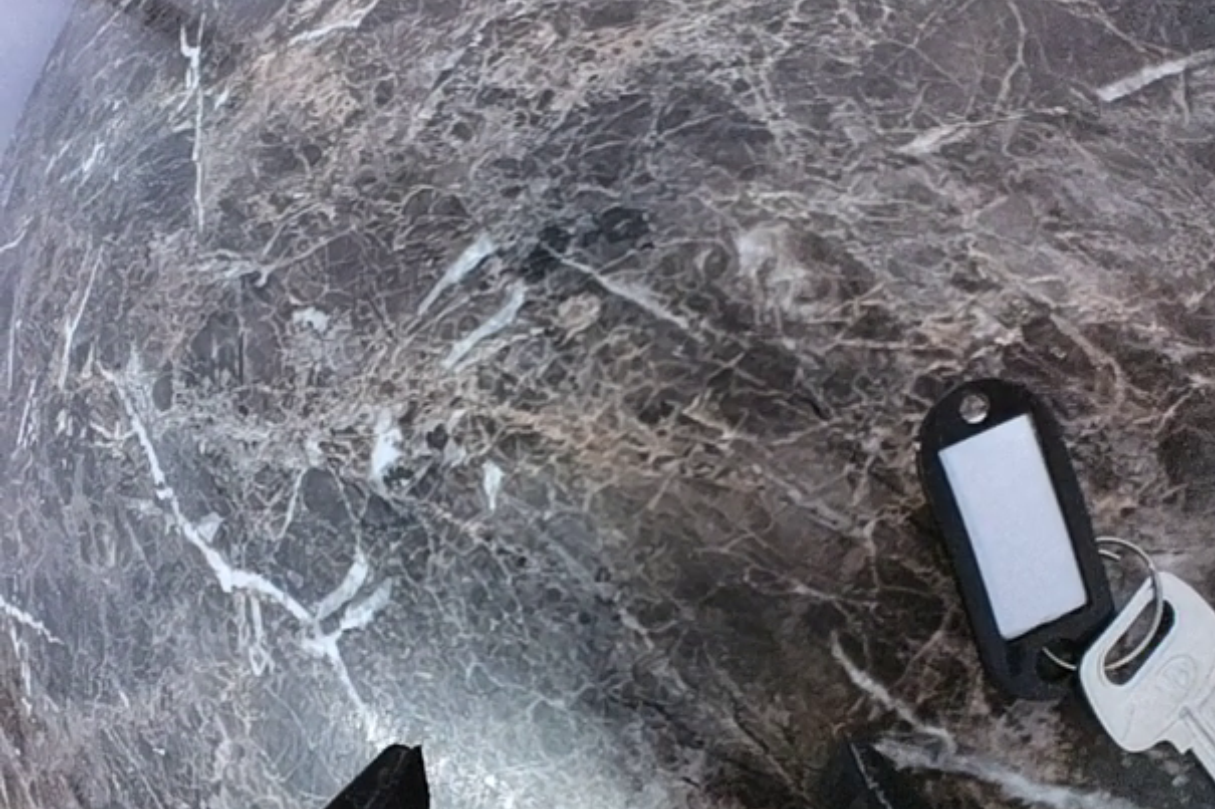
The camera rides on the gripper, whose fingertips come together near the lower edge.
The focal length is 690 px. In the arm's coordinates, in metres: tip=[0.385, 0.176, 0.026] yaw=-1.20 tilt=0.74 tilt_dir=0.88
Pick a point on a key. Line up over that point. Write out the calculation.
Key: pixel (1171, 703)
Where the gripper would land: (665, 757)
Error right in the image ≈ 0.082 m
Error up in the image ≈ 0.008 m
Image right, in the arm's axes = (cos(yaw), sin(yaw)) = (cos(-1.20), sin(-1.20)) = (0.362, -0.932)
Image up, in the arm's axes = (-sin(yaw), cos(yaw)) = (0.932, 0.362)
Move = error right * image right + error up * image up = 0.082 * (0.362, -0.932) + 0.008 * (0.932, 0.362) = (0.037, -0.074) m
New position = tip + move = (0.385, 0.176) + (0.037, -0.074) = (0.422, 0.102) m
Distance to move = sqrt(0.037^2 + (-0.074)^2) = 0.083 m
Lined up before moving (within 0.02 m)? 0.083 >= 0.02, so no
